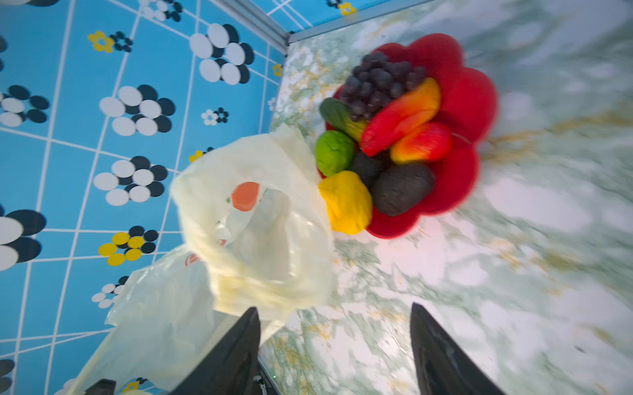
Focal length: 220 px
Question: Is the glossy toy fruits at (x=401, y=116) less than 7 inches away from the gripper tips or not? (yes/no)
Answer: No

